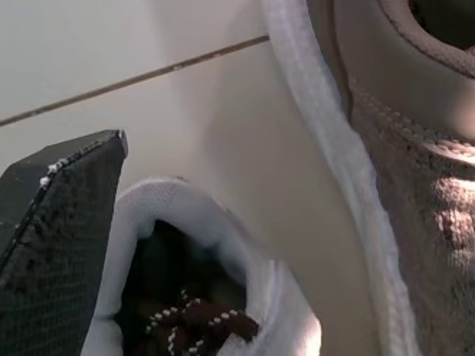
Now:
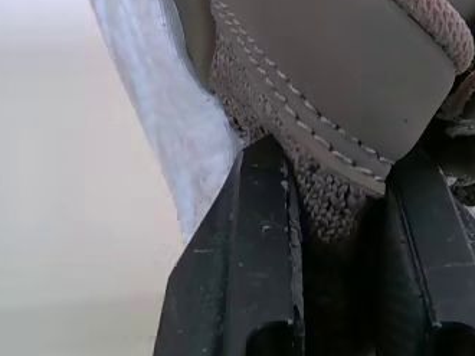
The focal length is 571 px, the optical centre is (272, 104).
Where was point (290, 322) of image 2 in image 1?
on the gripper
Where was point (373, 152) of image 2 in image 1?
moved
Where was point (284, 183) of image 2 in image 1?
on the gripper
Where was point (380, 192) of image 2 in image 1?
moved
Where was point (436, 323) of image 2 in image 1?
on the gripper
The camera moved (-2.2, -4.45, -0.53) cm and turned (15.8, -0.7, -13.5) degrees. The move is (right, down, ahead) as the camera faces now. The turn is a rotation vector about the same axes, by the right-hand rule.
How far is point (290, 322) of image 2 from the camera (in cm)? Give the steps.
Same point in image 1: it moves with the camera, so can't triangulate
Depth by eye ~ 5.8 cm
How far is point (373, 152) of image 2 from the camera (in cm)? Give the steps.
Same point in image 1: it moved, so can't triangulate
Depth by eye ~ 7.2 cm
